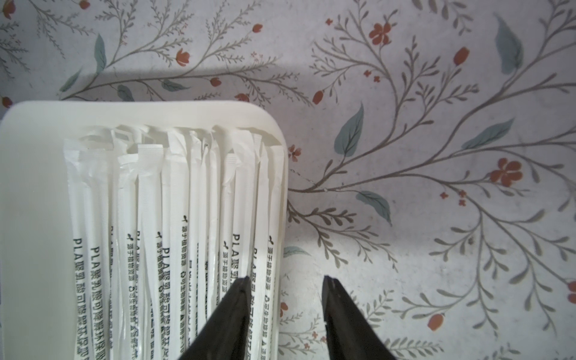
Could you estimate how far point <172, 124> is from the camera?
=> Approx. 0.132 m.
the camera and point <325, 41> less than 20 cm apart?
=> Yes.
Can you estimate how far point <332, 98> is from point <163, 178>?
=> Approx. 0.122 m.
